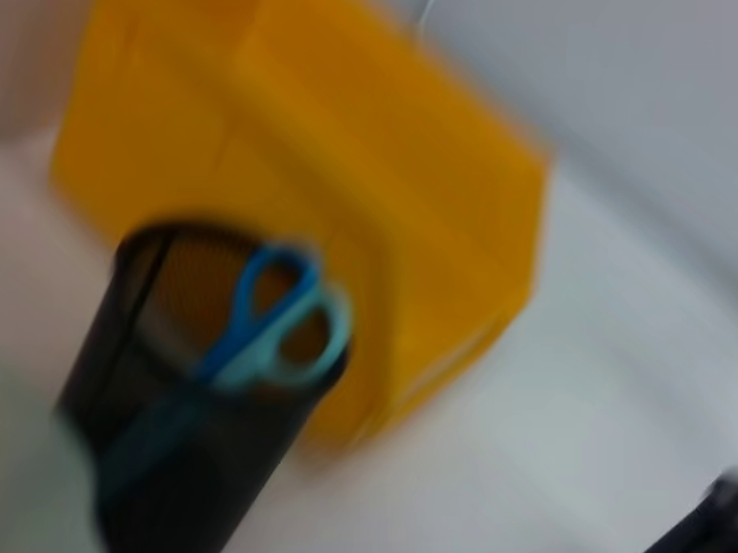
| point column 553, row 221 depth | 70.9 cm. |
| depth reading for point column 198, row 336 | 36.4 cm. |
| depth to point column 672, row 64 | 77.4 cm. |
